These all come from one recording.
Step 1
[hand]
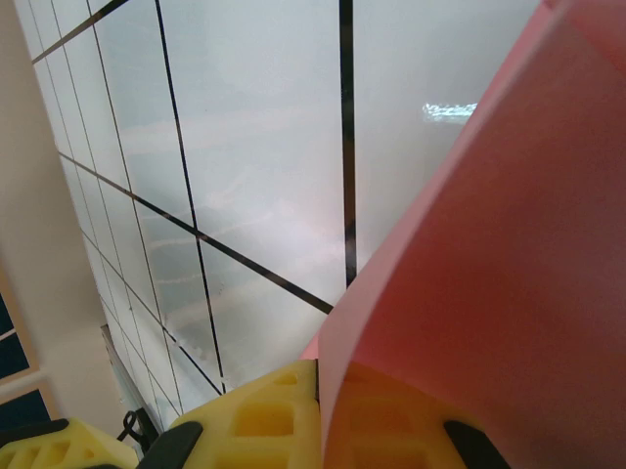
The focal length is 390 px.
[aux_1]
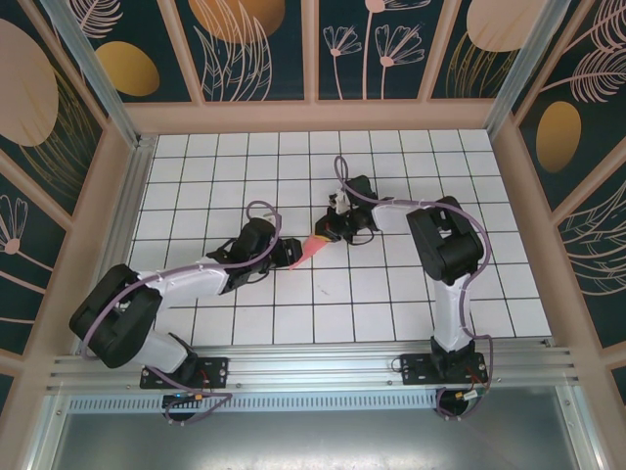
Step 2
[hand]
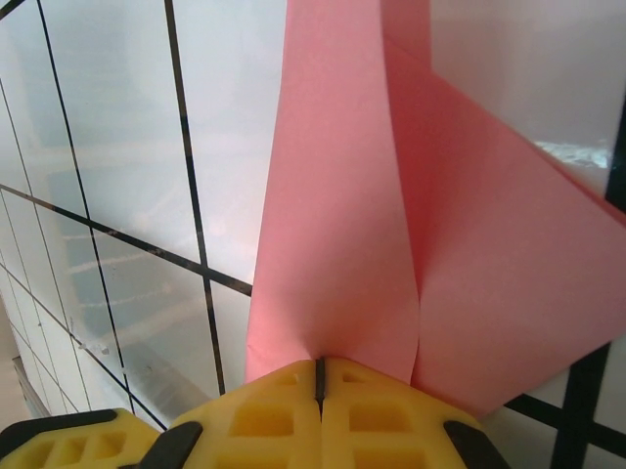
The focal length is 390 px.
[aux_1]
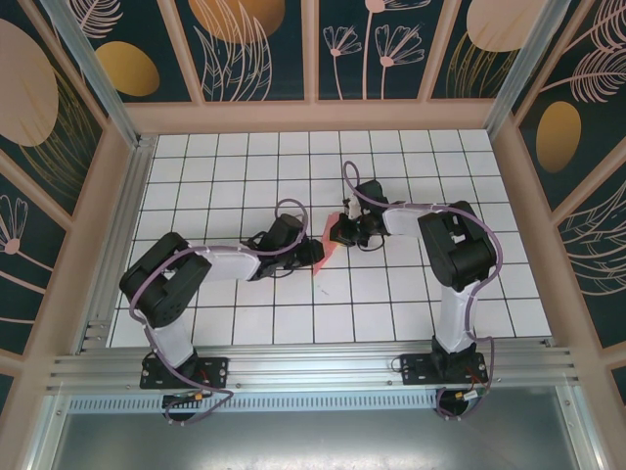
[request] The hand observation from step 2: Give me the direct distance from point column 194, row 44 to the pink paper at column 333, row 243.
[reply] 6.3 cm
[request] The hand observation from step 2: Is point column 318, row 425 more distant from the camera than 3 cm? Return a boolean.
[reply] True
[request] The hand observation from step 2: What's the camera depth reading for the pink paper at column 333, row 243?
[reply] 7.9 cm
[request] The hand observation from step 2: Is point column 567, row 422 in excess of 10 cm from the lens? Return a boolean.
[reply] False
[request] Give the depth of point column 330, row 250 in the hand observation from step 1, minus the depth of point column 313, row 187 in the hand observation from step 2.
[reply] 2.3 cm
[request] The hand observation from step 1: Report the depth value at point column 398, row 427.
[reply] 6.4 cm
